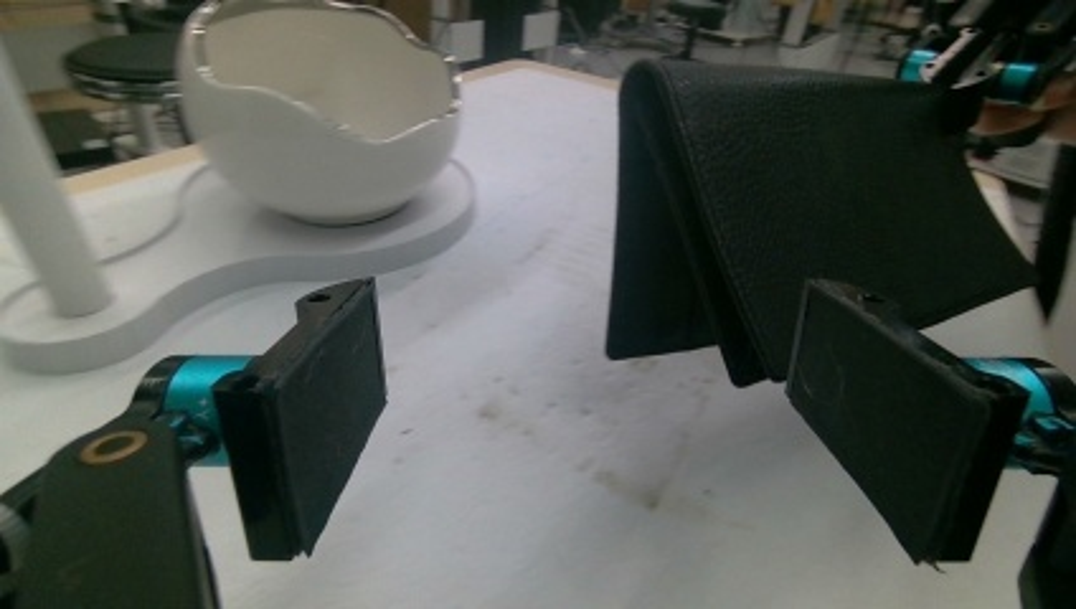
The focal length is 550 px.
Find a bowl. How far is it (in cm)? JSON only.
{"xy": [318, 92], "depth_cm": 33.1}
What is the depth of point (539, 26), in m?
2.407
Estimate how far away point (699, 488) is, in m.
0.198
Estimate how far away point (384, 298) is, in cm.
27.3
